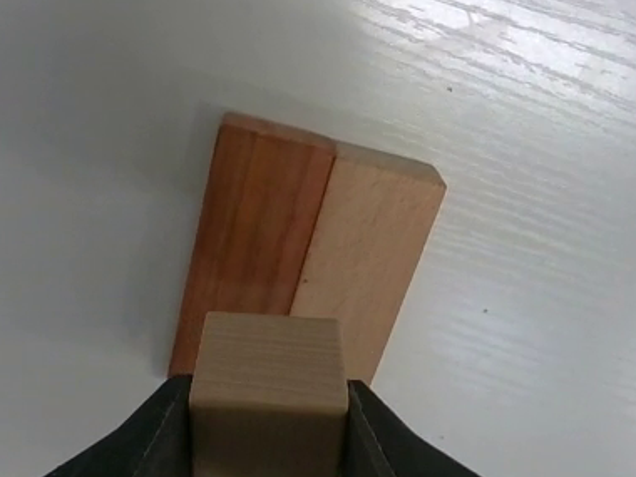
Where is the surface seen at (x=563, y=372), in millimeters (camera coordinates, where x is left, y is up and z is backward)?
(-78, -43, -212)

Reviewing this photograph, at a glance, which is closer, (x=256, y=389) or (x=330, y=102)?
(x=256, y=389)

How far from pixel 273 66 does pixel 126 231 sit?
0.206 ft

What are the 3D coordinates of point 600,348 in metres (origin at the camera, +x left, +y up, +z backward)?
(-0.088, -0.035, -0.209)

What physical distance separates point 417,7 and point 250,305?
0.088 metres

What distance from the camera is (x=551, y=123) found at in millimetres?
180

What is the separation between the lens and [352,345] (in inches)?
7.47

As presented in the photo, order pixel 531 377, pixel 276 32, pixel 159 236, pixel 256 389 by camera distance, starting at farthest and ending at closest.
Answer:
pixel 531 377, pixel 159 236, pixel 276 32, pixel 256 389

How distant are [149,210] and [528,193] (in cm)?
10.6

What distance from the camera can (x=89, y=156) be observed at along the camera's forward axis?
0.179 m

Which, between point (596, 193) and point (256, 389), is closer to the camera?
point (256, 389)

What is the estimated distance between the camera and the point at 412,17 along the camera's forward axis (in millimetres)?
168

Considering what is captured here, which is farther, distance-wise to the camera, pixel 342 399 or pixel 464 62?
pixel 464 62

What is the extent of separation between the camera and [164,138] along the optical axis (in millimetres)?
178

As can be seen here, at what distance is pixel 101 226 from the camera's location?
187mm

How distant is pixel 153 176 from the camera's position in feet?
0.596

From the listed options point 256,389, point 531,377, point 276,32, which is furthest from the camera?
point 531,377

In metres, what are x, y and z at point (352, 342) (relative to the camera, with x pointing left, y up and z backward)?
(-0.010, -0.030, -0.189)

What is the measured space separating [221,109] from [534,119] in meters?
0.082

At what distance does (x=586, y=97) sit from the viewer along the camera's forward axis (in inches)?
6.99

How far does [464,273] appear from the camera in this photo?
0.197 m

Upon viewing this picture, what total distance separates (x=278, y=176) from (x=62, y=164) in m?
0.061

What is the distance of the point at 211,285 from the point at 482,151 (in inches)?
3.22
